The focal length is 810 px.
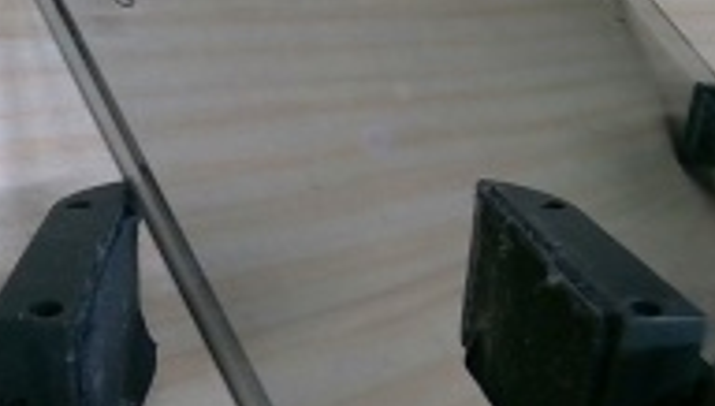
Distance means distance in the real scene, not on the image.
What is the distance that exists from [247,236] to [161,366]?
27 mm

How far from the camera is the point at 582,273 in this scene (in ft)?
0.270

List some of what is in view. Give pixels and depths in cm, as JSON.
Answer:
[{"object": "lid panel", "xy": [359, 121], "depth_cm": 15.5}]

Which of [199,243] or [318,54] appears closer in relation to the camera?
[199,243]

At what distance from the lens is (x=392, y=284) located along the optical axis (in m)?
0.147

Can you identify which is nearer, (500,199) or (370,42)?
(500,199)

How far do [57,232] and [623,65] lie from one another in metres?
0.188

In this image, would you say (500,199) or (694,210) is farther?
(694,210)

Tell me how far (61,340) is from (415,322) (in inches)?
3.51

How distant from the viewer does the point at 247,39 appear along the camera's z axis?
0.141 meters

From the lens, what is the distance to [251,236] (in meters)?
0.128

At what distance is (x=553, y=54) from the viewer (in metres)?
0.211

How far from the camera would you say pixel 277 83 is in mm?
143

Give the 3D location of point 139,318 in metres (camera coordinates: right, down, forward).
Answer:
(-0.027, 0.014, 0.097)

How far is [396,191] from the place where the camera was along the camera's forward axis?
0.156 m

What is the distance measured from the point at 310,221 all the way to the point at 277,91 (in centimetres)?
2.4

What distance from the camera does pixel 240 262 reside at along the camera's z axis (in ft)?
0.411

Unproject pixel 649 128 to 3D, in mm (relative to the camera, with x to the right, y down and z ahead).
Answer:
(78, -20, 233)
